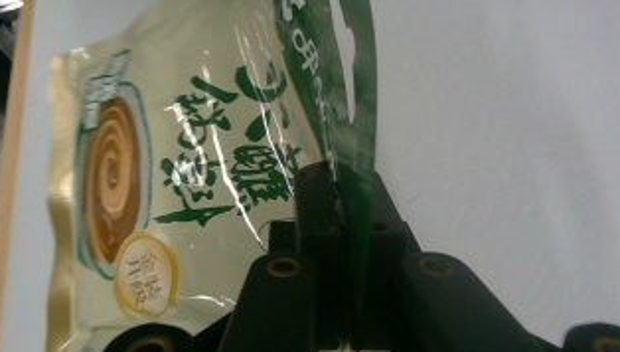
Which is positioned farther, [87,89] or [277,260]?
[87,89]

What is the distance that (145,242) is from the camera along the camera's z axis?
164mm

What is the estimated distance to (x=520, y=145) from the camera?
5.64 inches

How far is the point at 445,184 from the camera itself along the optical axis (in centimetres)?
14.5

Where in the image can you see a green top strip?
(322,26)

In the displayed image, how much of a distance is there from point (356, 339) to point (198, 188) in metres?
0.103

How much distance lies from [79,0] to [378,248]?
0.674ft

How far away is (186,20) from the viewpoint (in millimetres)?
186

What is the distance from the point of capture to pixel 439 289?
66 millimetres

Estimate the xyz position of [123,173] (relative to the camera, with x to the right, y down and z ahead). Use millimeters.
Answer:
(-76, -1, 173)

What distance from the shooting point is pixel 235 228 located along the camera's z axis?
15.5cm

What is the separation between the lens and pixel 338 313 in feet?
0.266

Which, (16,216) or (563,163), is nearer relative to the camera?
(563,163)

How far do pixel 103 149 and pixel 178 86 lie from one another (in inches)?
1.65

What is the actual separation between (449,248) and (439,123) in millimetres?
43

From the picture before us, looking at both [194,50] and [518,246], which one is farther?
[194,50]

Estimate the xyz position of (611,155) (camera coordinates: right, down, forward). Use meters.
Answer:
(0.094, -0.007, 0.136)

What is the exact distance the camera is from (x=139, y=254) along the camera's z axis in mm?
163
